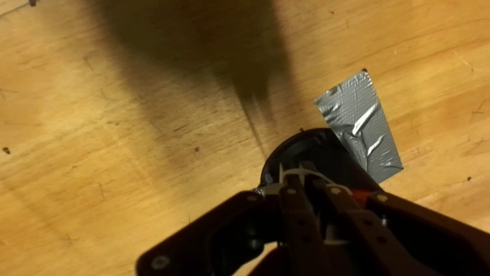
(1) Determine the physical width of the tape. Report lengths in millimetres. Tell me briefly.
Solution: The true width of the tape is 46 millimetres.
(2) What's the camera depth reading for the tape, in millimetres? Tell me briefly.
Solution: Looking through the camera, the tape is about 258 millimetres away.
